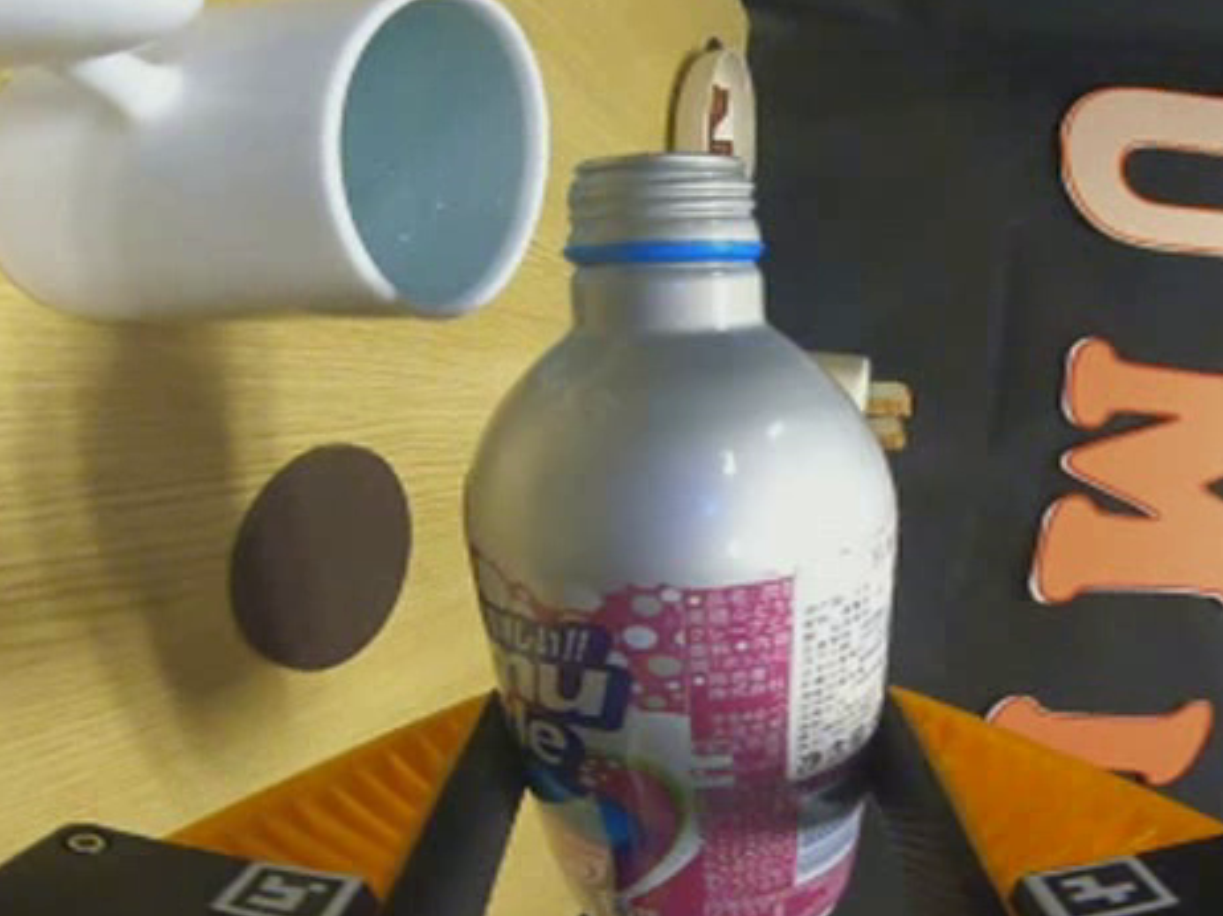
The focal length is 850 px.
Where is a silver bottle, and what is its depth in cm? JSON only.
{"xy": [681, 528], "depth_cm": 10.7}
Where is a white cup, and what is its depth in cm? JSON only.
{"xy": [266, 144], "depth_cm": 12.3}
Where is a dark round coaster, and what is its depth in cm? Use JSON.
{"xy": [318, 554], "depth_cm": 26.8}
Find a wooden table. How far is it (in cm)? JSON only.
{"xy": [14, 528], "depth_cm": 14.3}
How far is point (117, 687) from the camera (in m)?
0.173
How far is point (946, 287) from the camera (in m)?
0.852
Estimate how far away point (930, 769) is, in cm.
11.4
